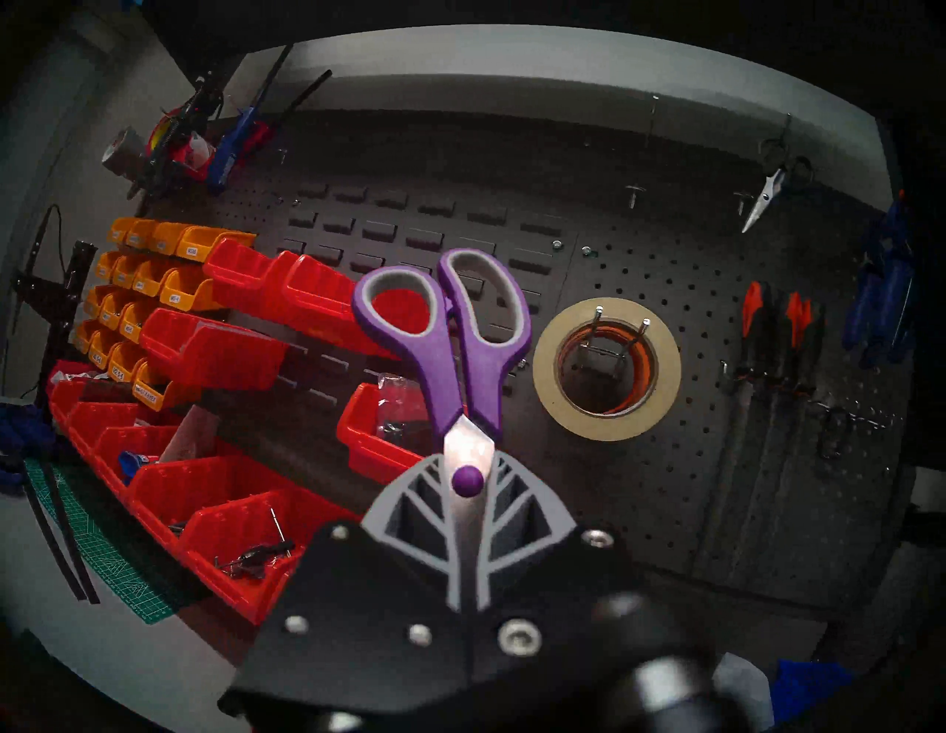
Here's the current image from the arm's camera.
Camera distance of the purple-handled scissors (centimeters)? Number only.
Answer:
11.1
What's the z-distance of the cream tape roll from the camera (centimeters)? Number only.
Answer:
27.4
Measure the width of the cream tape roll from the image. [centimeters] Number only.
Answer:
11.6
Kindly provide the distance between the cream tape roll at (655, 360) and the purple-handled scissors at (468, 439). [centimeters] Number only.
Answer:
22.1
